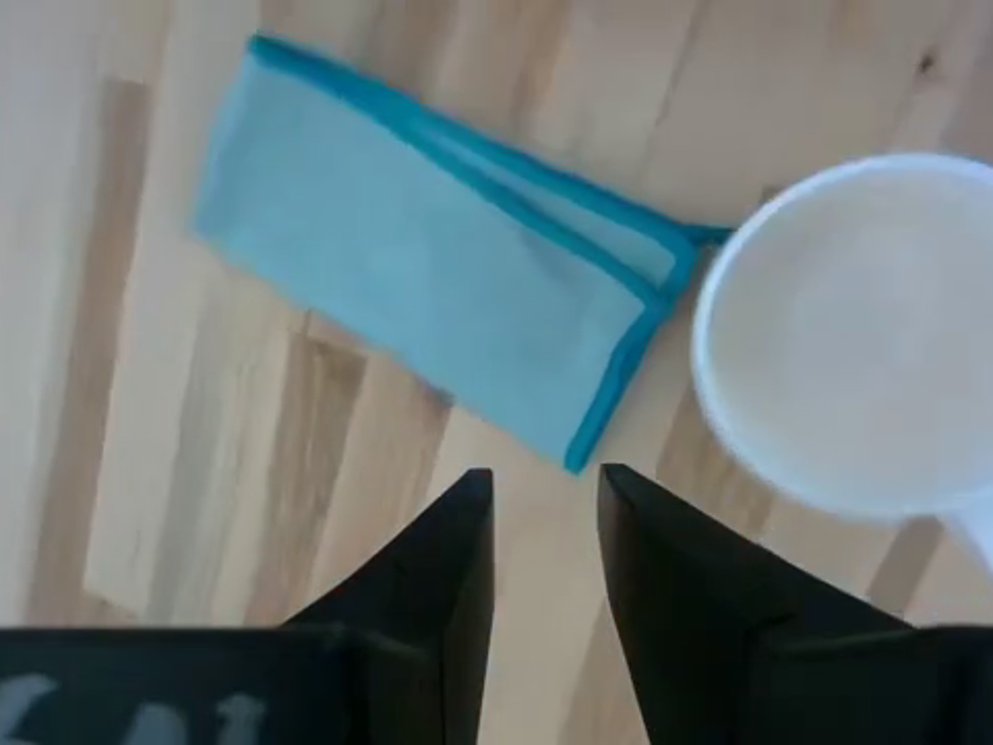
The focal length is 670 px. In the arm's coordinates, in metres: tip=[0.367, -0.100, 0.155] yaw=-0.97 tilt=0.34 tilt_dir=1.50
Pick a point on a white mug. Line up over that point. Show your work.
White mug: pixel (898, 344)
Where the gripper would land: (614, 377)
Error right in the picture: about 0.097 m
Error up in the picture: about 0.014 m
Picture right, in the arm's axes = (cos(yaw), sin(yaw)) = (cos(-0.97), sin(-0.97)) = (0.565, -0.825)
Picture up, in the arm's axes = (-sin(yaw), cos(yaw)) = (0.825, 0.565)
Move = error right * picture right + error up * picture up = 0.097 * (0.565, -0.825) + 0.014 * (0.825, 0.565) = (0.066, -0.072) m
New position = tip + move = (0.367, -0.100) + (0.066, -0.072) = (0.433, -0.172) m
Distance to move = sqrt(0.066^2 + (-0.072)^2) = 0.098 m
Already lined up (within 0.02 m)? 0.098 >= 0.02, so no
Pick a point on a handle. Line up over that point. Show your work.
Handle: pixel (991, 524)
Where the gripper would land: (614, 377)
Error right in the picture: about 0.132 m
Error up in the picture: about -0.049 m
Picture right, in the arm's axes = (cos(yaw), sin(yaw)) = (cos(-0.97), sin(-0.97)) = (0.565, -0.825)
Picture up, in the arm's axes = (-sin(yaw), cos(yaw)) = (0.825, 0.565)
Move = error right * picture right + error up * picture up = 0.132 * (0.565, -0.825) + (-0.049) * (0.825, 0.565) = (0.034, -0.137) m
New position = tip + move = (0.367, -0.100) + (0.034, -0.137) = (0.401, -0.237) m
Distance to move = sqrt(0.034^2 + (-0.137)^2) = 0.141 m
Already lined up (within 0.02 m)? 0.141 >= 0.02, so no
